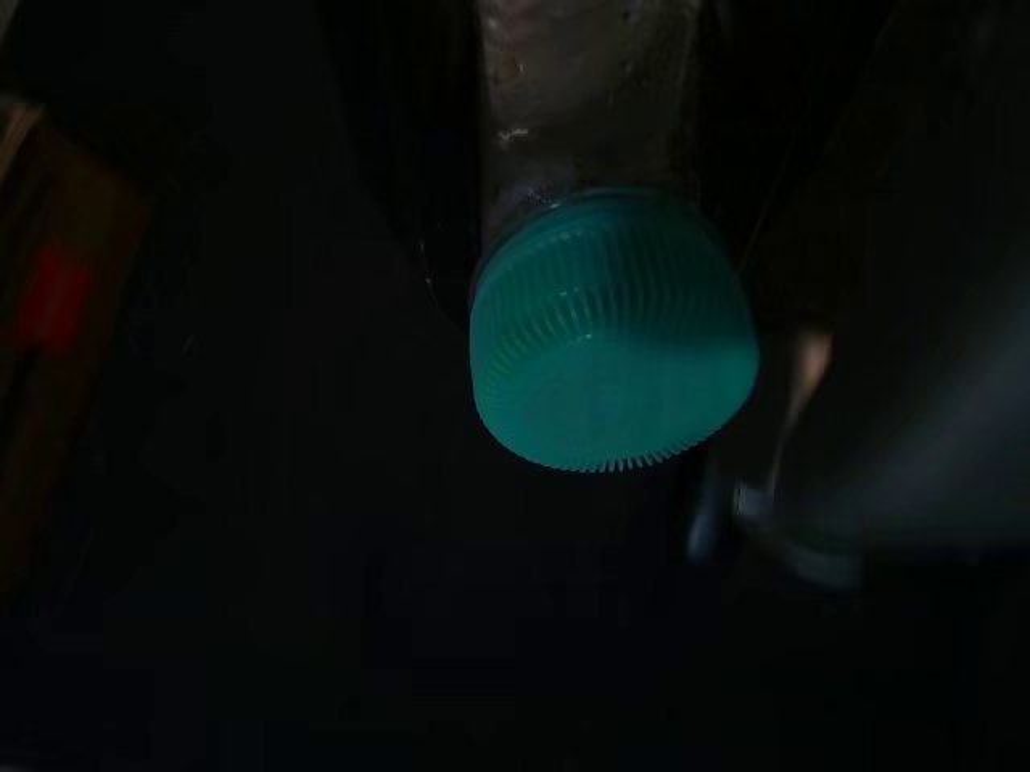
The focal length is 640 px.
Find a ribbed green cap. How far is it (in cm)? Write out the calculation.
Pixel: (617, 349)
Edge pixels: (472, 371), (743, 294)
Size in pixels = sqrt((743 - 472)**2 + (371 - 294)**2) = 282 px
Actual size ~ 3.0 cm
Depth = focal length * actual size / size in pixels = 640 * 3.0 / 282 = 6.8 cm
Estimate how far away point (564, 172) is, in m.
0.067
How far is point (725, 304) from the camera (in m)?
0.065
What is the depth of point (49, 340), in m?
0.424
